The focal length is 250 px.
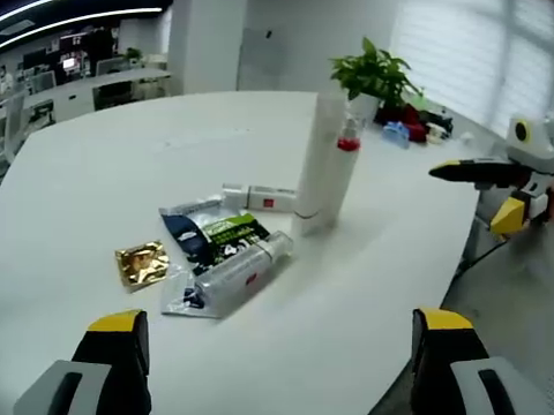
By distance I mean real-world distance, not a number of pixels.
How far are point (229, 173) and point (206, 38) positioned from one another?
2.588m

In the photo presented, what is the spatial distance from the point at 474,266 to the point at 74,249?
577 millimetres

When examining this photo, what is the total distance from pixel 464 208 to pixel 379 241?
0.352 metres

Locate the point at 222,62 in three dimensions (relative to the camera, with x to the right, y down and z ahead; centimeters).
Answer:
(-65.0, -173.8, 251.2)

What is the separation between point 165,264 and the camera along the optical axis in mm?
256

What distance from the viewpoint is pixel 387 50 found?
1.841 metres

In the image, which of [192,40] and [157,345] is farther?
[192,40]

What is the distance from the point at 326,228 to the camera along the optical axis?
353mm

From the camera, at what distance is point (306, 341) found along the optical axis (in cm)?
20.9

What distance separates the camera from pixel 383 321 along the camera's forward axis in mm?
233

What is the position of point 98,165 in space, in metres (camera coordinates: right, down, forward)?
(-0.379, -0.091, 0.414)

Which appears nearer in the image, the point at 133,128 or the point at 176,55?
the point at 133,128

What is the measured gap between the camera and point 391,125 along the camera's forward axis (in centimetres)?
80.2

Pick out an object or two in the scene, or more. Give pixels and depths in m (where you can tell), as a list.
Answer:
- white pillar [210,12]: 1.955 m
- tall white tube [319,160]: 0.269 m
- small white box [268,198]: 0.355 m
- round white table [76,191]: 0.333 m
- red band [347,143]
- potted plant [374,73]: 0.873 m

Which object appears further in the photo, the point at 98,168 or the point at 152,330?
the point at 98,168

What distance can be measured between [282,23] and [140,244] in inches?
129.06

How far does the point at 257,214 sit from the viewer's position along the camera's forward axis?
0.358 meters

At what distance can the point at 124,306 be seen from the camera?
203 millimetres
